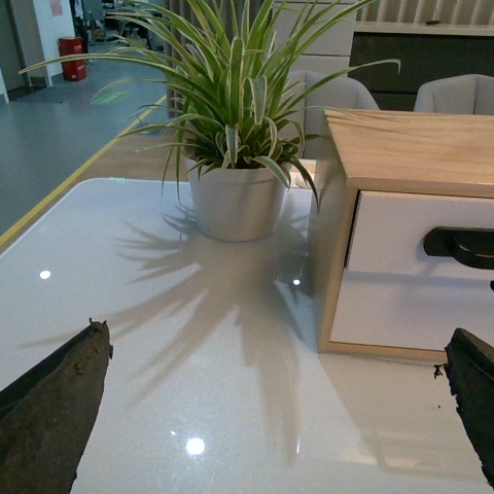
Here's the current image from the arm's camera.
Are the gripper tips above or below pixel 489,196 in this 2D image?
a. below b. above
a
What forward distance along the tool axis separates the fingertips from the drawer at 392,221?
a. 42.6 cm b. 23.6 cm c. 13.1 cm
b
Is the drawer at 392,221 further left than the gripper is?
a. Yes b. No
b
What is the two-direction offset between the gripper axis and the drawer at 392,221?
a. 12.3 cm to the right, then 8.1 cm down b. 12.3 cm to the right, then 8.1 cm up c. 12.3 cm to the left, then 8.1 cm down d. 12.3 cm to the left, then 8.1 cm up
a
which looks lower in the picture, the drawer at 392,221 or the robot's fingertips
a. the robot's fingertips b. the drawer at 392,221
a
